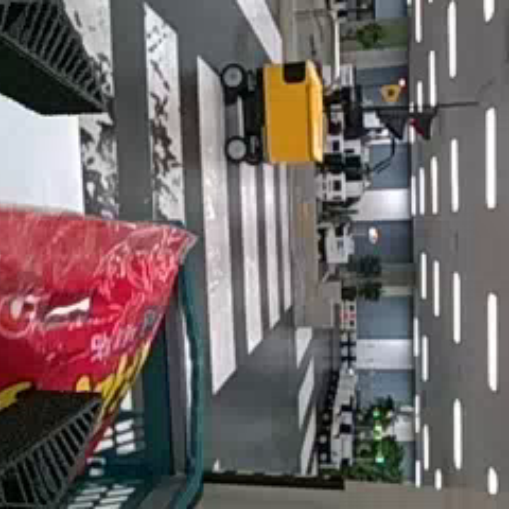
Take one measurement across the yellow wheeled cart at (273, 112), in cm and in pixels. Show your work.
Real size: about 68.8 cm
Edge pixels: (272, 67), (275, 162)
Apparent size = sqrt((275 - 272)^2 + (162 - 67)^2) = 95 px
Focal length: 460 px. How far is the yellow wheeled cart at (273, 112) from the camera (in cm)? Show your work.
Depth = focal length * real size / apparent size = 460 * 68.8 / 95 = 333.1 cm
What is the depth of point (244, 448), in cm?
386.4
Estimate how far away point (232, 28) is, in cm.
378.0
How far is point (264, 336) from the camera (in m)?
4.663
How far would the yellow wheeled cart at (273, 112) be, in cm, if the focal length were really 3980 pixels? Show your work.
Depth = focal length * real size / apparent size = 3980 * 68.8 / 95 = 2882.4 cm
